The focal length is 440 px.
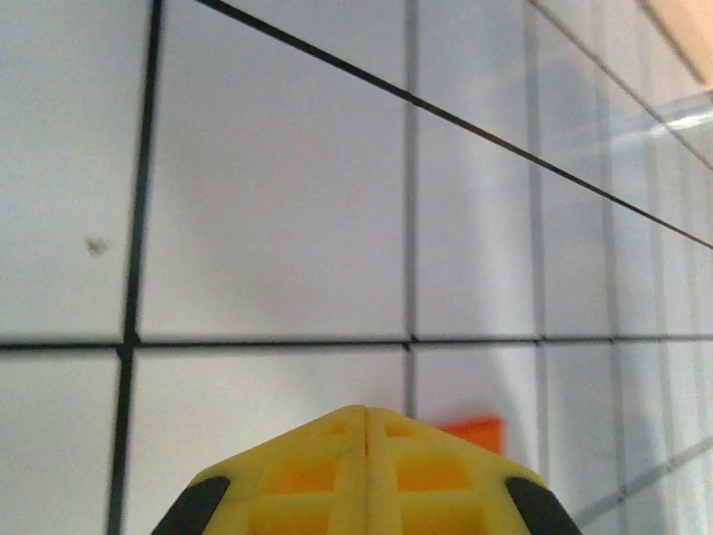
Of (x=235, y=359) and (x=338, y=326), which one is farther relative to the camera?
(x=338, y=326)

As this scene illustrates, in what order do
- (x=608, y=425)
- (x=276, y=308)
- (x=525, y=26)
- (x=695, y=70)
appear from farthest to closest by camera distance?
(x=695, y=70) > (x=608, y=425) > (x=525, y=26) > (x=276, y=308)

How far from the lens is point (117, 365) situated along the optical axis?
10.5 cm

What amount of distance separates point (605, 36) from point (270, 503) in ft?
1.31

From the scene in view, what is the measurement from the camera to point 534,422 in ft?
0.73

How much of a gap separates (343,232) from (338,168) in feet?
0.07

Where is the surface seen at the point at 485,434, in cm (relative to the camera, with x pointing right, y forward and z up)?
(5.7, 19.1, -7.1)

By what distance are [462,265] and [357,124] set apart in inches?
3.04

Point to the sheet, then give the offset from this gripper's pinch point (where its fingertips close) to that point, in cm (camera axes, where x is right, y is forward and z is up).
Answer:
(470, 429), offset (4.8, 9.2, -3.3)

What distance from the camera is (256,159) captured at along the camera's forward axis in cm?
13.4

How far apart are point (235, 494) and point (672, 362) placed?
0.42m

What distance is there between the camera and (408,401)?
16.7 cm

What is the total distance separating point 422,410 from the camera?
0.17 meters

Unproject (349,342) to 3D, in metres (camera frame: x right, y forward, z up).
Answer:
(-0.002, 0.151, -0.025)

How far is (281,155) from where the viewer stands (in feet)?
0.46

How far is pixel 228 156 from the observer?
0.421 feet

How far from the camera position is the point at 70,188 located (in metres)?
0.10

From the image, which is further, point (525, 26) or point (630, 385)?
point (630, 385)
